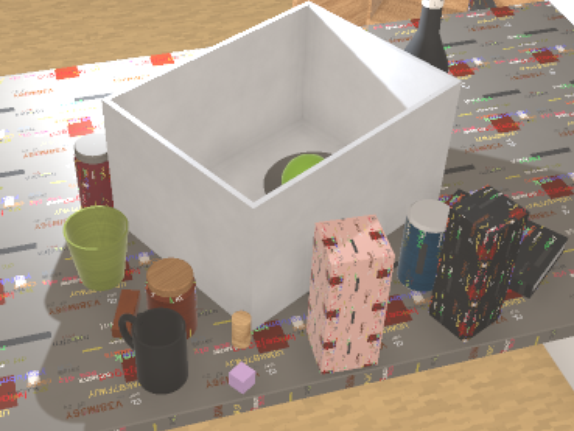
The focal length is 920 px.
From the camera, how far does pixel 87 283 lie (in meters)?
1.27

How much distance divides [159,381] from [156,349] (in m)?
0.06

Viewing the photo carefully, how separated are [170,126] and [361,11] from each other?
1.45 meters

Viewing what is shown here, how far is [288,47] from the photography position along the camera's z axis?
1.47 m

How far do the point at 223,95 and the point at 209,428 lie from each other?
873mm

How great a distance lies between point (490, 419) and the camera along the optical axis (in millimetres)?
2043

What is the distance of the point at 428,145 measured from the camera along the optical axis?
1.33 metres

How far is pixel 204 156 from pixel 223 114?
2.90 inches

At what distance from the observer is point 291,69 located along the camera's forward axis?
59.06 inches

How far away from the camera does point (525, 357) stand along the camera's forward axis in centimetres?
217.8

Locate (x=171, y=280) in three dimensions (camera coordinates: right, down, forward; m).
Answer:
(-0.144, 0.082, 1.154)

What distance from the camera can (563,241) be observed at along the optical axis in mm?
1351

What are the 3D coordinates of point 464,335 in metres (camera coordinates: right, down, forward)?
(0.234, 0.158, 1.226)

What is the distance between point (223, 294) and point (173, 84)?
312 millimetres

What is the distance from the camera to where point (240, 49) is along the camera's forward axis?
4.534 feet

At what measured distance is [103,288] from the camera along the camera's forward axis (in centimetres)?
127.4

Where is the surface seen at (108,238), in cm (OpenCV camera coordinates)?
(-25.3, 3.3, 129.7)
